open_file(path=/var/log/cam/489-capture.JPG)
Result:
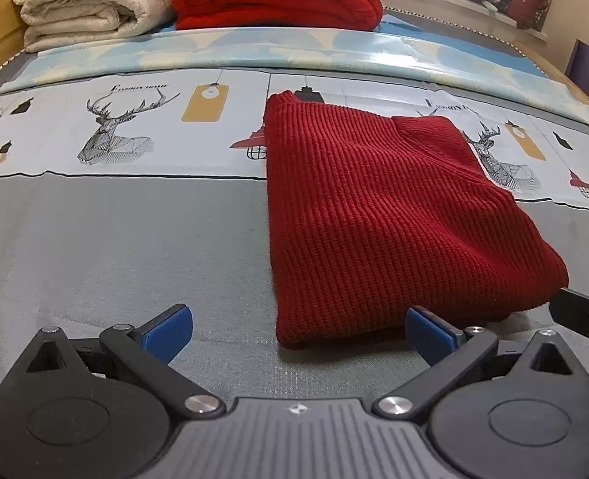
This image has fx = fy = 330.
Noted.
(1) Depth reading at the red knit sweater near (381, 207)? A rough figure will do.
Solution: 25 cm
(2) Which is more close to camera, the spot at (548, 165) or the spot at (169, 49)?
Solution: the spot at (548, 165)
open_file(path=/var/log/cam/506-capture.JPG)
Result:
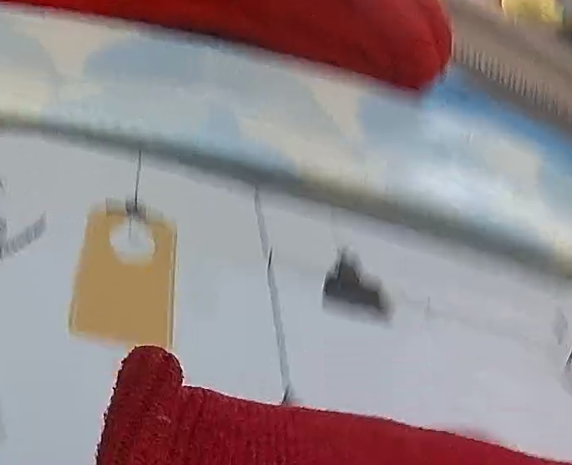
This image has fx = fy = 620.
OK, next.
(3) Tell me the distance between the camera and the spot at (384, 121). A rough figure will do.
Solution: 71 cm
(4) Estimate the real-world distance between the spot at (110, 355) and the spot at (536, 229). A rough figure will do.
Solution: 51 cm
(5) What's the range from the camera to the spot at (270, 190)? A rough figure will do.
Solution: 51 cm
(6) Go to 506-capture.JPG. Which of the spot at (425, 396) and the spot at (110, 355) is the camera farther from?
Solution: the spot at (425, 396)
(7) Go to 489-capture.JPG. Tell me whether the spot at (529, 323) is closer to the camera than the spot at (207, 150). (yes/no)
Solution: yes
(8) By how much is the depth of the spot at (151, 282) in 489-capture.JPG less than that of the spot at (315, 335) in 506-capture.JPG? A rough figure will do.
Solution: 10 cm
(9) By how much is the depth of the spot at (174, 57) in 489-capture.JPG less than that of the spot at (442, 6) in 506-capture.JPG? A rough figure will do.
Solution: 13 cm
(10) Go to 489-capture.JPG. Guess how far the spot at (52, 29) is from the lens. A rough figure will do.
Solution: 66 cm
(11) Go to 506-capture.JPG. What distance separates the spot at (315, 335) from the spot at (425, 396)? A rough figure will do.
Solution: 8 cm
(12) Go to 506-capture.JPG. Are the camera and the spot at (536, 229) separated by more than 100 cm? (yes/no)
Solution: no
